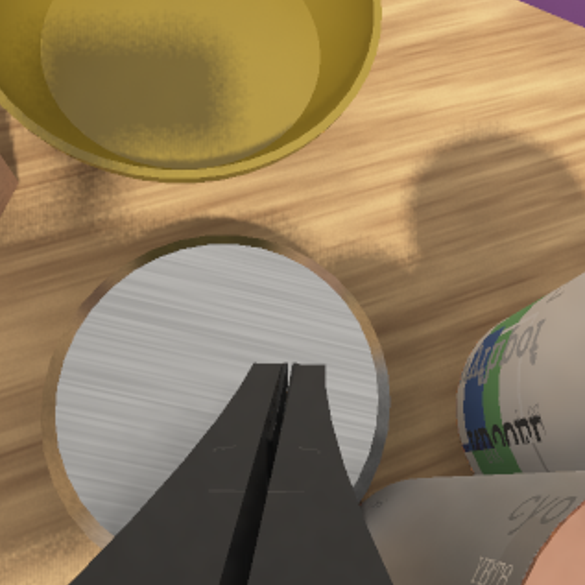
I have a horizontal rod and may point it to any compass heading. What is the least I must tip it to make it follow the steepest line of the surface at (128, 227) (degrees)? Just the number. 0
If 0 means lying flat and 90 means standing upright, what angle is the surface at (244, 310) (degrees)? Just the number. 0
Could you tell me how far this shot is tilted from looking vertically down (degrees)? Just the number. 16
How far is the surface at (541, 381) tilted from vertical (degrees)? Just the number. 0
